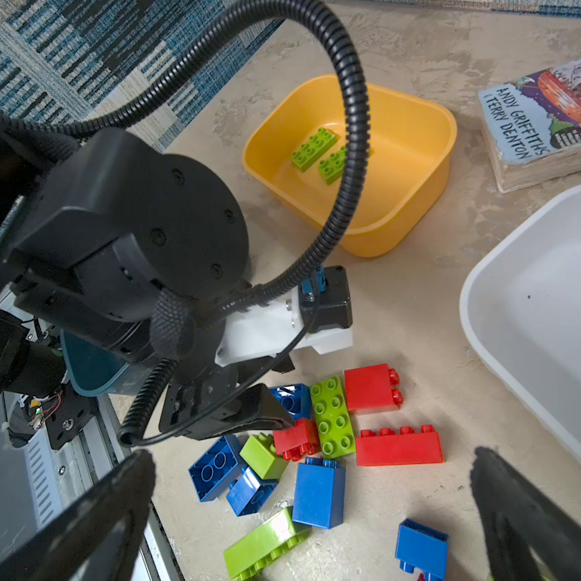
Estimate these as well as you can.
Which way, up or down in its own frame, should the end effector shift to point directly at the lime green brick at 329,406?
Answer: down
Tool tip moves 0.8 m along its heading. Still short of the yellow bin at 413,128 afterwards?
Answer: no
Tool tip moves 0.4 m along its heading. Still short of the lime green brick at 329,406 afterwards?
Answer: no
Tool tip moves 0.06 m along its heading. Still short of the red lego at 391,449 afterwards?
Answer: yes
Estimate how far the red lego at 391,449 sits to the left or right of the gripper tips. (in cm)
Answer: 6.0 to the right
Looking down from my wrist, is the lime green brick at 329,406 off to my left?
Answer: no
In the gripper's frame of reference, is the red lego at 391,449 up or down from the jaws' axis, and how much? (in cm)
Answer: 13.2 down
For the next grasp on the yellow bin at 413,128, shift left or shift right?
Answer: right
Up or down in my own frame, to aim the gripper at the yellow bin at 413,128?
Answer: up
